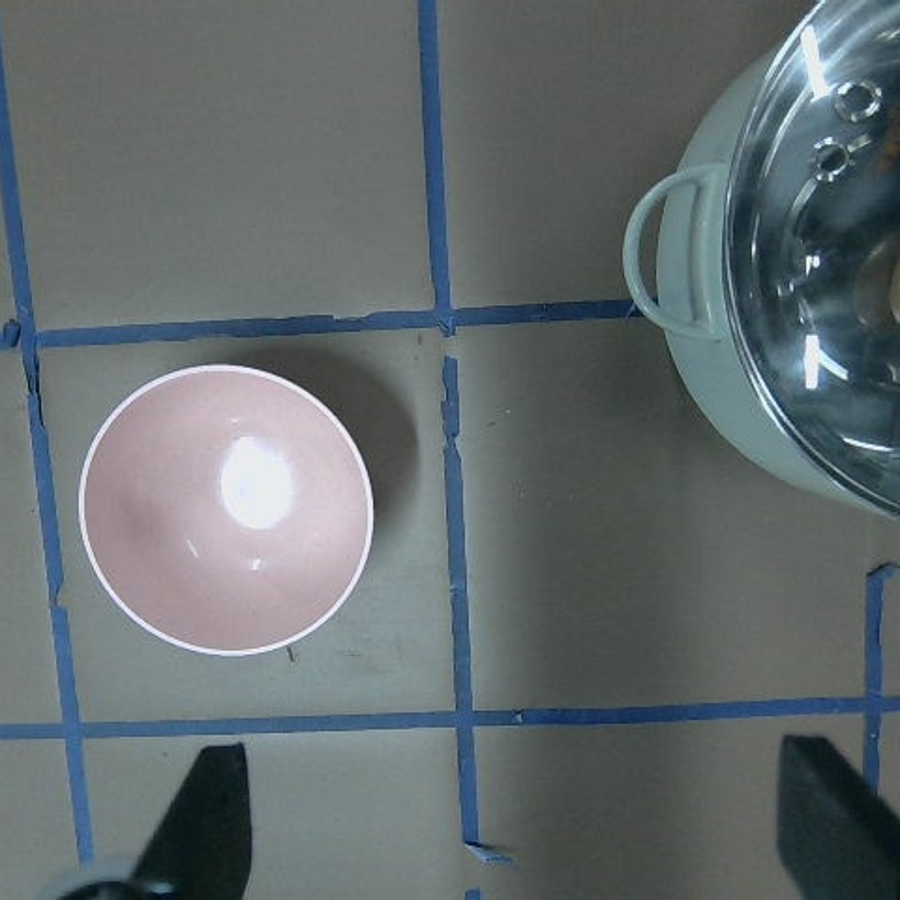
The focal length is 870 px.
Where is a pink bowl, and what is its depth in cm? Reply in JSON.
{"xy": [225, 509], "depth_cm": 50.2}
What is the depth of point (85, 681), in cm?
52.9
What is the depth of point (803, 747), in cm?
13.9
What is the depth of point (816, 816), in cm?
13.1
